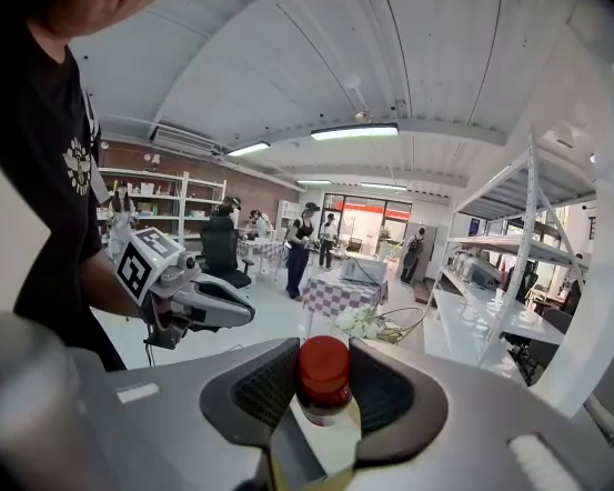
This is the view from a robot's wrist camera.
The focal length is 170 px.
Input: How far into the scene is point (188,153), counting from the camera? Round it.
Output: 347 cm
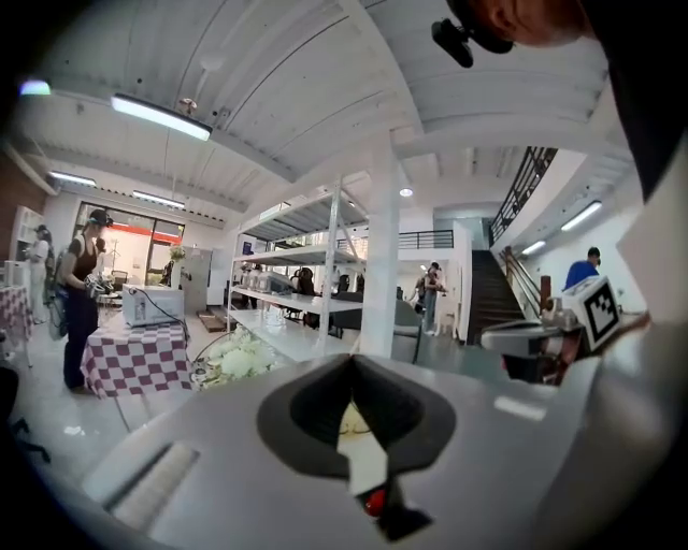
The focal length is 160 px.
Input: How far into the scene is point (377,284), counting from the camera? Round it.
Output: 131 cm
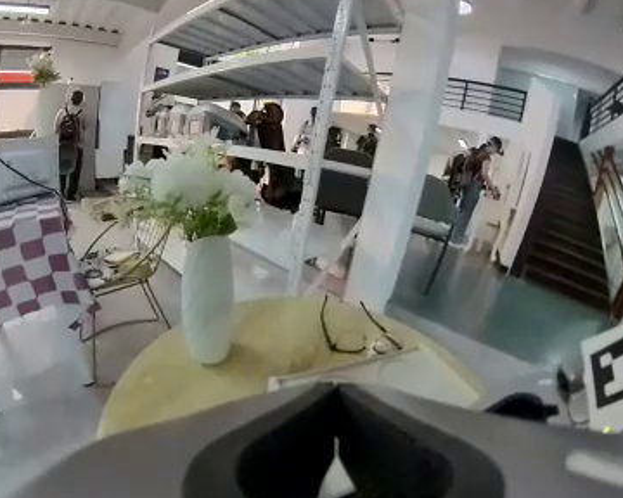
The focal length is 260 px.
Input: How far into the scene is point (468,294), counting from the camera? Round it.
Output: 192 cm
